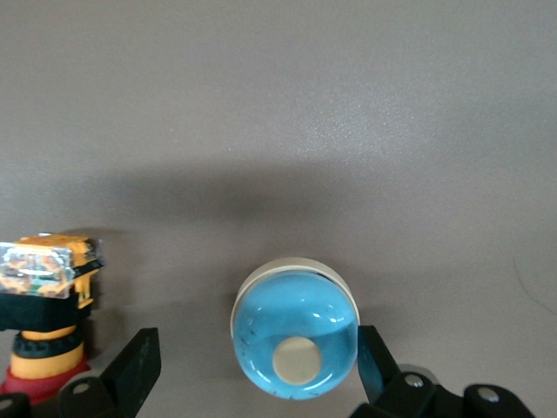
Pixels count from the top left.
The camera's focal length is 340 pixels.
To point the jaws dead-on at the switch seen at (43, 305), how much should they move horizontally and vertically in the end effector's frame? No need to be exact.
9cm to the left, then 2cm up
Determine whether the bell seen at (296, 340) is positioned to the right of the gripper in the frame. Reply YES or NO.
YES
